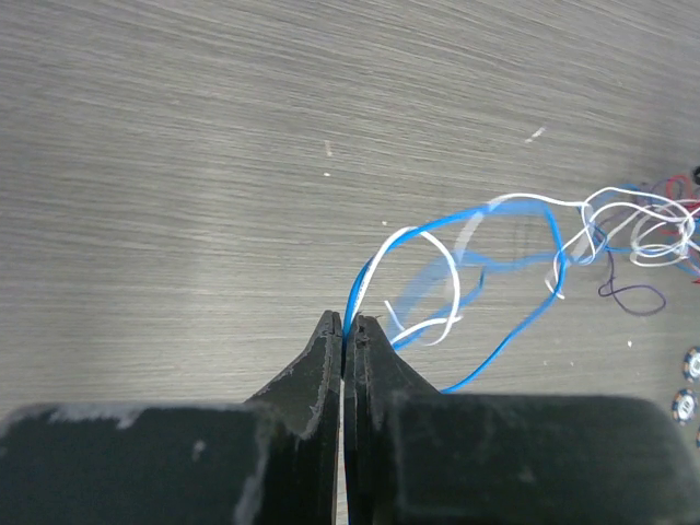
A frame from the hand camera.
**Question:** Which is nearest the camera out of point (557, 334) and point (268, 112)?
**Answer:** point (268, 112)

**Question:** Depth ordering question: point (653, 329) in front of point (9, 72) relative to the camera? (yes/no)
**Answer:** no

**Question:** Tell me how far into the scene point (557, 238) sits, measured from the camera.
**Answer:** roughly 41.9 centimeters

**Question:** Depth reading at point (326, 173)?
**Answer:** roughly 32.9 centimeters

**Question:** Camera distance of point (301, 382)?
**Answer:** roughly 8.9 centimeters

